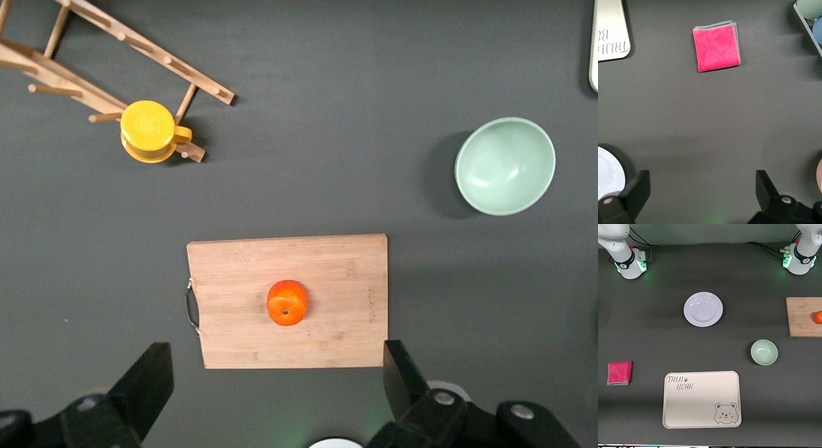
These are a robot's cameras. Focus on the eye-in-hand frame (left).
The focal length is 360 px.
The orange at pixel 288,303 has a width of 3 inches.
